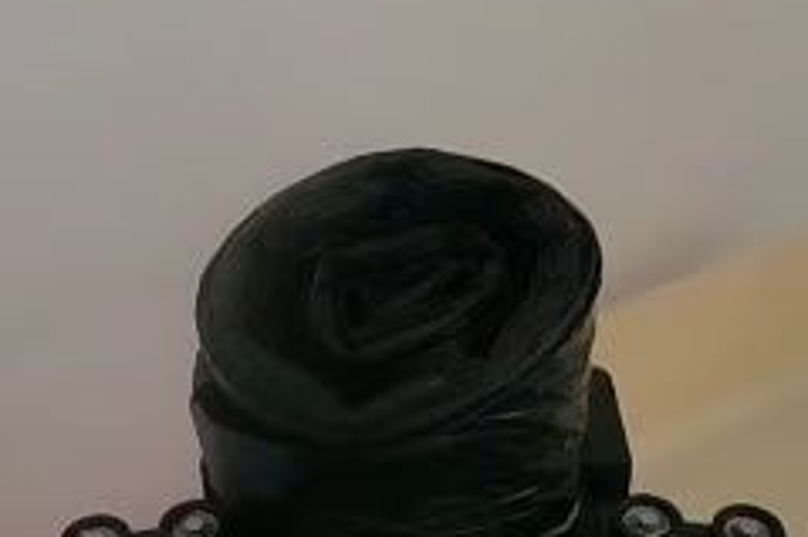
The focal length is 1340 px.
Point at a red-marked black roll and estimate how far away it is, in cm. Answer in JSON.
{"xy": [424, 535], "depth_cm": 15.1}
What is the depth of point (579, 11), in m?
0.503
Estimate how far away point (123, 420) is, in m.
0.442
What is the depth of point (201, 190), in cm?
42.1
